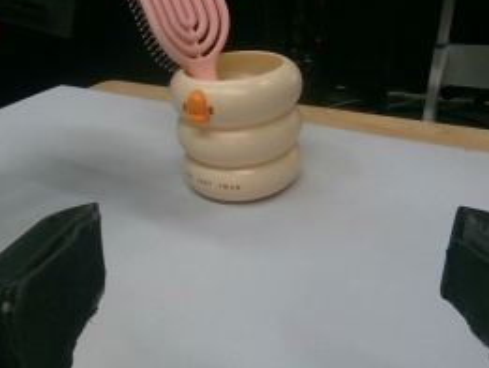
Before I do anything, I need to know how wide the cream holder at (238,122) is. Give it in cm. 9.5 cm
